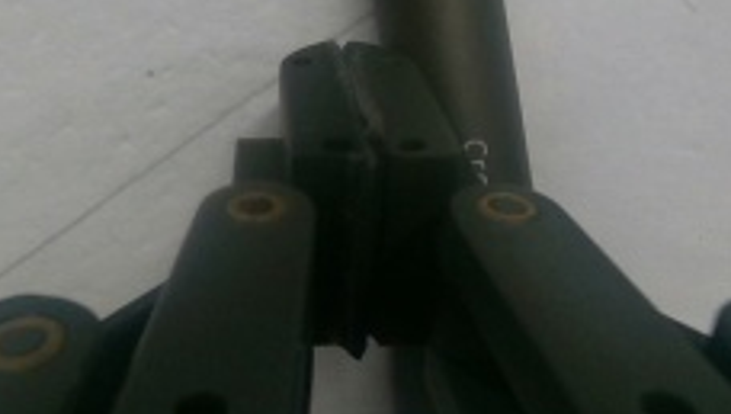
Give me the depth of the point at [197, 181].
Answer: 10.6 cm
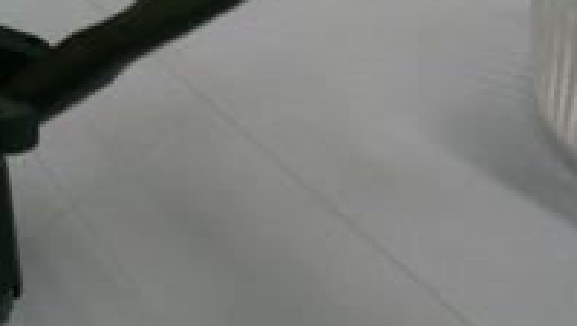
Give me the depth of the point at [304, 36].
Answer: 36.4 cm
